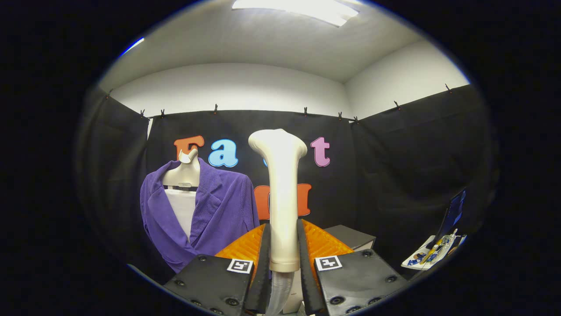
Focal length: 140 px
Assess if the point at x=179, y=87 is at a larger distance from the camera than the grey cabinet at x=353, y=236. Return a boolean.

True

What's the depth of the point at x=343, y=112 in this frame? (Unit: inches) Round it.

87 in, roughly.

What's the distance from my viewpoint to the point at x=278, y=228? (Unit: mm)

That's 121 mm.

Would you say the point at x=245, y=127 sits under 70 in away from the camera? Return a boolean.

True

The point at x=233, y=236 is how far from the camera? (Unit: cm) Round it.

The point at x=233, y=236 sits about 36 cm away.

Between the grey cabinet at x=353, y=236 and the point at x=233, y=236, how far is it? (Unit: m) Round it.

~0.65 m

